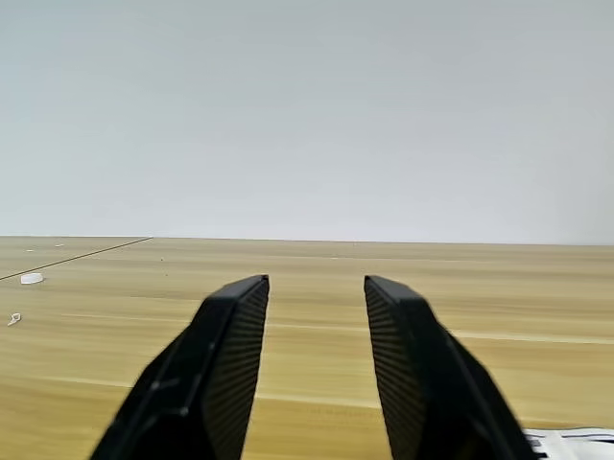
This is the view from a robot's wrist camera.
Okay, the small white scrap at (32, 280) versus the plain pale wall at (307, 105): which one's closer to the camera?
The small white scrap
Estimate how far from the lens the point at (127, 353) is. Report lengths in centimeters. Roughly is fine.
24 centimeters
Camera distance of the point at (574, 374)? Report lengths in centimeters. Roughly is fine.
22 centimeters
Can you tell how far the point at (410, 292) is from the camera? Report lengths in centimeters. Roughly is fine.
8 centimeters
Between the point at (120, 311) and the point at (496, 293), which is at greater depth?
The point at (496, 293)
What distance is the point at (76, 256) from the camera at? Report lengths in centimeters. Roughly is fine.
52 centimeters
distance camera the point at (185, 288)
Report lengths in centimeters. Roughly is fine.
38 centimeters
